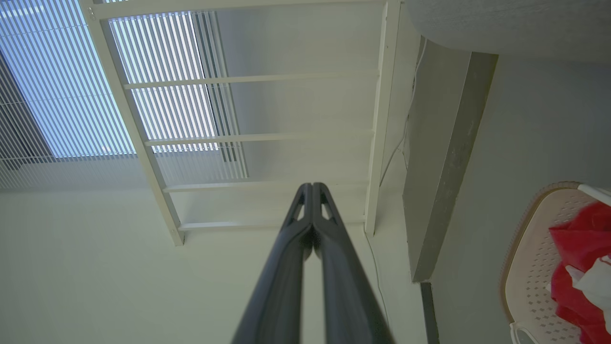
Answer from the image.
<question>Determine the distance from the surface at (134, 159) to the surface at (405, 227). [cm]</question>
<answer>132.7cm</answer>
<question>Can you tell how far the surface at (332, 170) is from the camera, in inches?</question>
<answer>44.7in</answer>
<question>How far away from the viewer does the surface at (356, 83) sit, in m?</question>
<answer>0.941m</answer>
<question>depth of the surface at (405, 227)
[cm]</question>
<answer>101.9cm</answer>
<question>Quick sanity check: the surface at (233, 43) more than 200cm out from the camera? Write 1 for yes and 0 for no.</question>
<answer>0</answer>
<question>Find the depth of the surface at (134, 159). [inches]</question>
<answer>44.8in</answer>
